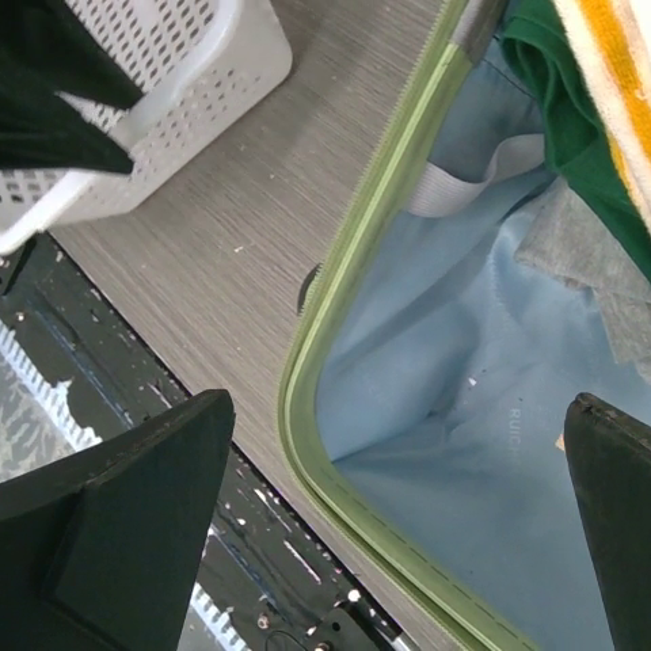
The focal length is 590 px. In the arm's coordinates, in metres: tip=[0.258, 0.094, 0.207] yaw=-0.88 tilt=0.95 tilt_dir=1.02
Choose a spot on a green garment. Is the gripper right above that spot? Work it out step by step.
Green garment: at (533, 41)
Where the gripper would land: (541, 367)
Error right in the image ≈ 0.021 m
Error up in the image ≈ 0.126 m
Image right, in the arm's axes = (cos(yaw), sin(yaw)) = (cos(-0.88), sin(-0.88)) = (0.637, -0.771)
Image up, in the arm's axes = (-sin(yaw), cos(yaw)) = (0.771, 0.637)
Move = error right · image right + error up · image up = 0.021 · (0.637, -0.771) + 0.126 · (0.771, 0.637) = (0.111, 0.064) m
Target = tip + move = (0.258, 0.094) + (0.111, 0.064) = (0.369, 0.158) m
Length of the move = √(0.111² + 0.064²) = 0.128 m
Lined up (within 0.02 m)? 0.128 ≥ 0.02, so no
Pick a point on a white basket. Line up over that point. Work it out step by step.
White basket: at (202, 50)
Where the gripper would land: (541, 367)
Error right in the image ≈ -0.166 m
Error up in the image ≈ 0.174 m
Image right, in the arm's axes = (cos(yaw), sin(yaw)) = (cos(-0.88), sin(-0.88)) = (0.637, -0.771)
Image up, in the arm's axes = (-sin(yaw), cos(yaw)) = (0.771, 0.637)
Move = error right · image right + error up · image up = -0.166 · (0.637, -0.771) + 0.174 · (0.771, 0.637) = (0.028, 0.239) m
Target = tip + move = (0.258, 0.094) + (0.028, 0.239) = (0.286, 0.333) m
Length of the move = √(0.028² + 0.239²) = 0.241 m
Lined up already (within 0.02 m)? 0.241 ≥ 0.02, so no
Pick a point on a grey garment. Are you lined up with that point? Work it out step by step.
Grey garment: at (570, 247)
Where the gripper would land: (541, 367)
Error right in the image ≈ 0.024 m
Error up in the image ≈ 0.058 m
Image right, in the arm's axes = (cos(yaw), sin(yaw)) = (cos(-0.88), sin(-0.88)) = (0.637, -0.771)
Image up, in the arm's axes = (-sin(yaw), cos(yaw)) = (0.771, 0.637)
Move = error right · image right + error up · image up = 0.024 · (0.637, -0.771) + 0.058 · (0.771, 0.637) = (0.060, 0.018) m
Target = tip + move = (0.258, 0.094) + (0.060, 0.018) = (0.318, 0.112) m
Length of the move = √(0.060² + 0.018²) = 0.063 m
Lined up (within 0.02 m)? 0.063 ≥ 0.02, so no
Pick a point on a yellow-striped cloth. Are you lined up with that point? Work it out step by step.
Yellow-striped cloth: at (605, 41)
Where the gripper would land: (541, 367)
Error right in the image ≈ 0.047 m
Error up in the image ≈ 0.112 m
Image right, in the arm's axes = (cos(yaw), sin(yaw)) = (cos(-0.88), sin(-0.88)) = (0.637, -0.771)
Image up, in the arm's axes = (-sin(yaw), cos(yaw)) = (0.771, 0.637)
Move = error right · image right + error up · image up = 0.047 · (0.637, -0.771) + 0.112 · (0.771, 0.637) = (0.116, 0.035) m
Target = tip + move = (0.258, 0.094) + (0.116, 0.035) = (0.374, 0.129) m
Length of the move = √(0.116² + 0.035²) = 0.121 m
Lined up (within 0.02 m)? 0.121 ≥ 0.02, so no
